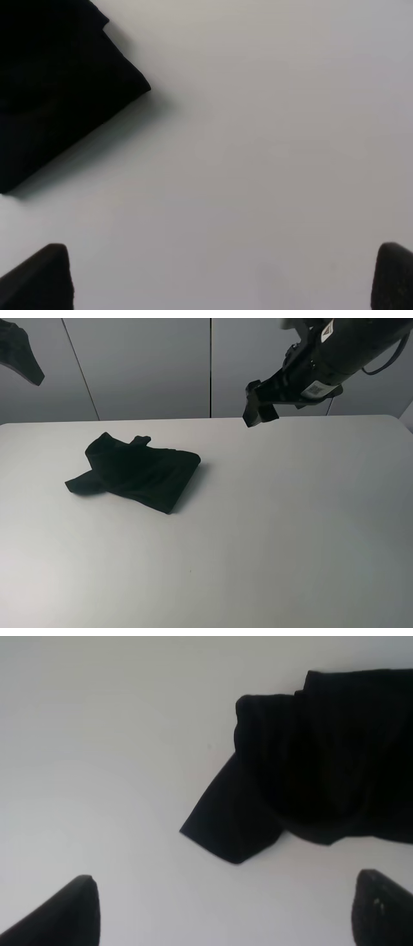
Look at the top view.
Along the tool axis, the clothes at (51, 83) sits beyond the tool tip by 22.1 cm.
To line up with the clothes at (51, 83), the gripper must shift left.
